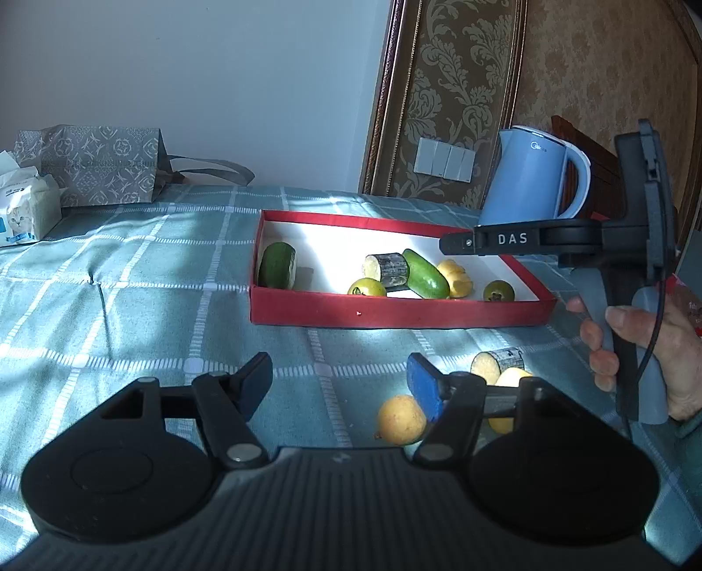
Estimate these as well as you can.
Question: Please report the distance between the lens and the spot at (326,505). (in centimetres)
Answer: 4.6

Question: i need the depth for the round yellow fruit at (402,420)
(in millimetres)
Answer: 165

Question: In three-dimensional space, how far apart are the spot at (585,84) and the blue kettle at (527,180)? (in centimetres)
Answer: 82.7

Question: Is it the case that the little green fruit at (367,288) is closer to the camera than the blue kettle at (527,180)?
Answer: Yes.

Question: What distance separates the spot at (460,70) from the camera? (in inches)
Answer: 25.7

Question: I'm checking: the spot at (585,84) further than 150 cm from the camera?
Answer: No.

